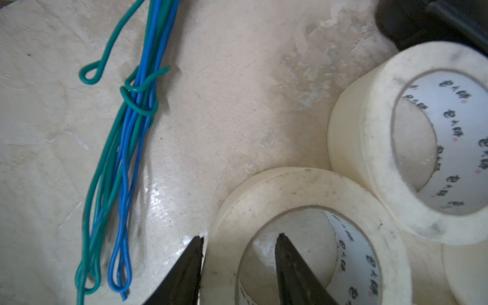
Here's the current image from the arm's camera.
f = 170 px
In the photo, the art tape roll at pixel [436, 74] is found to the right of the gripper.
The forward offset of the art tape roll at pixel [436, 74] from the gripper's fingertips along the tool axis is 5.3 cm.
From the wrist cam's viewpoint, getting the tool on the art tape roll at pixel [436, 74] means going up.
